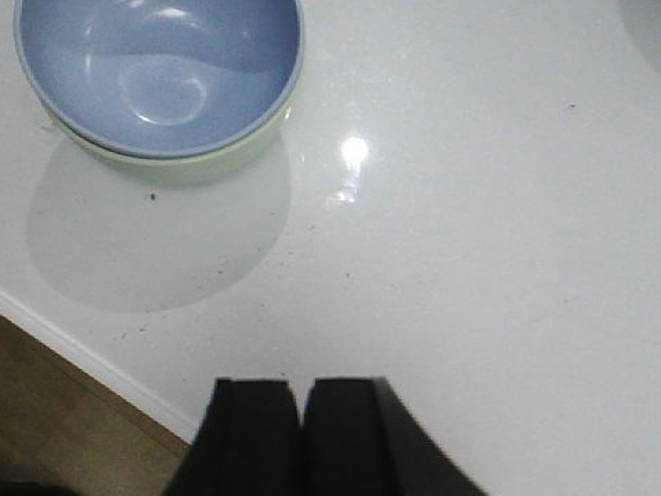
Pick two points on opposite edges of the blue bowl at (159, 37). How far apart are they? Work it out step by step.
Real size: about 13.2 cm
Edges: (17, 46), (302, 46)
Size in the image = 302 - 17 = 285 px
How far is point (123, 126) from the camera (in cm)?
35.7
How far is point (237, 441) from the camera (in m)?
0.09
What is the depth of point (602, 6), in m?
0.43
